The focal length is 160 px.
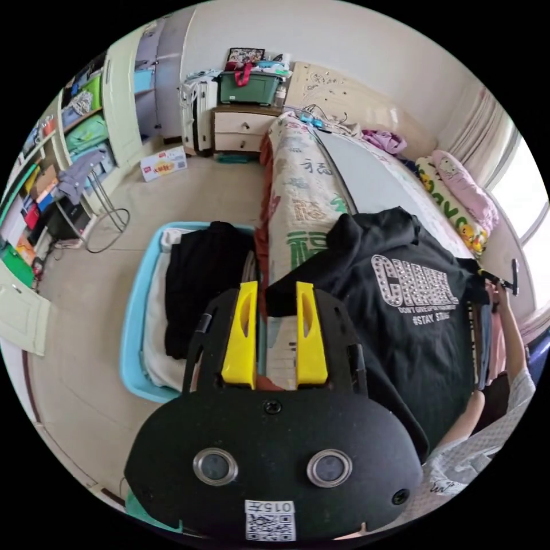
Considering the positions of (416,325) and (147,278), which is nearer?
(416,325)

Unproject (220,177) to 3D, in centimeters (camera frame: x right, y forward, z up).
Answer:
(-50.9, 122.0, 91.8)

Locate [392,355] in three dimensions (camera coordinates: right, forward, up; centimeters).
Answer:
(22.6, 24.7, -14.7)

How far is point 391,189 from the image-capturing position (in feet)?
2.063

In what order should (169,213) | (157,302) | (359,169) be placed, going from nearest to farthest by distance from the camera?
(157,302), (359,169), (169,213)

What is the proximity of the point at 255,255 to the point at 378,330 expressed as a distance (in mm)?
455

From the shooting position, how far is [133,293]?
40.9cm

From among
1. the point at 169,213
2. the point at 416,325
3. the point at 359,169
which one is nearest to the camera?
the point at 416,325

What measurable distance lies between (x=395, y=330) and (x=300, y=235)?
0.301 m

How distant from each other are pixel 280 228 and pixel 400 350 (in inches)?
15.69

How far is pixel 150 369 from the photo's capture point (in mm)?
373

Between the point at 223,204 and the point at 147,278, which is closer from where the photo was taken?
the point at 147,278

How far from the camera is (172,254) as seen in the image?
0.501 meters

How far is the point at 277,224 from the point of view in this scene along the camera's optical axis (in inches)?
16.49

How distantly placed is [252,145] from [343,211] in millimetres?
1399

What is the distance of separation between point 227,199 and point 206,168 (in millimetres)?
576

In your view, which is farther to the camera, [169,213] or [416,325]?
[169,213]

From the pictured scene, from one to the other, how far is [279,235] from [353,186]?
0.393m

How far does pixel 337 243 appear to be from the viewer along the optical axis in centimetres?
32.7

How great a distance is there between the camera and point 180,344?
0.387 meters

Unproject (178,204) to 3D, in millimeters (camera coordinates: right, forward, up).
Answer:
(-765, 1029, 591)

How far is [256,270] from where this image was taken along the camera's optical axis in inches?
22.05

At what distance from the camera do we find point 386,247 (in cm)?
35.8
